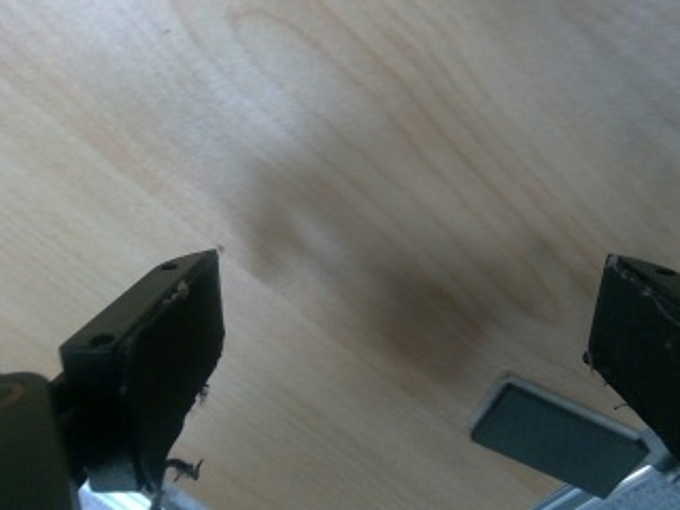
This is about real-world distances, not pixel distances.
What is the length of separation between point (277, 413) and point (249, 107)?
85 millimetres

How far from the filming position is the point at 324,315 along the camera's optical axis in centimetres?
12.1

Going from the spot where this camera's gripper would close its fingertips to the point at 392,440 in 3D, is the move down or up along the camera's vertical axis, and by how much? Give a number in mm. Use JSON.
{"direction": "down", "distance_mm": 46}

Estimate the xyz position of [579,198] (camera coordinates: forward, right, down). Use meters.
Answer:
(0.103, 0.055, -0.013)

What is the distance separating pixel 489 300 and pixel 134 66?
100 millimetres

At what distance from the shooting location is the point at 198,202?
11.4 cm

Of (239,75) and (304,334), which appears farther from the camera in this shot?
(304,334)

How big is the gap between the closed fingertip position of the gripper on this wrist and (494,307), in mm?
26

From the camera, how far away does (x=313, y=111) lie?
103mm

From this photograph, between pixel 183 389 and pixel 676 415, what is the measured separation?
0.268 feet

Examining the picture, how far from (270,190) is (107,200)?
0.04 meters

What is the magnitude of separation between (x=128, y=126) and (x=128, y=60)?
1.4 cm

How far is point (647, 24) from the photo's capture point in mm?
90

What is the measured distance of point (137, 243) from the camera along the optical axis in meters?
0.12

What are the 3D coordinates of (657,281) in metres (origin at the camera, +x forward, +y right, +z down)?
(0.076, 0.055, 0.005)

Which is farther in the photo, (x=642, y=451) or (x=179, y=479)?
(x=179, y=479)

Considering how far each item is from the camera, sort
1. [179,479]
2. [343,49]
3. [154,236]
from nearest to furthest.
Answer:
[343,49] < [154,236] < [179,479]

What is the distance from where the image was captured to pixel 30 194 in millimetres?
119

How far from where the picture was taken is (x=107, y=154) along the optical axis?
0.11 m

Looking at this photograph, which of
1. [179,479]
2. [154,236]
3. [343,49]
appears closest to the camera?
[343,49]

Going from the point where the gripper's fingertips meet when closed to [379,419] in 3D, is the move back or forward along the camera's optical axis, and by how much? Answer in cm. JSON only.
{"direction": "forward", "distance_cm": 1.9}

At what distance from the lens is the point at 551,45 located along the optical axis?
93 mm

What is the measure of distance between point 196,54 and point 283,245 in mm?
47

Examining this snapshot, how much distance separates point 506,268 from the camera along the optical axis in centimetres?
11.1

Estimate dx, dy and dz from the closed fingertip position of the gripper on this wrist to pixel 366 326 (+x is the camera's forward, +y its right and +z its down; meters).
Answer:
(0.009, -0.007, 0.010)

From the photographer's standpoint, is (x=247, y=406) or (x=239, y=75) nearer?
(x=239, y=75)

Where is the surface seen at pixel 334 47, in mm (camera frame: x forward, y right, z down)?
(98, -1, -44)
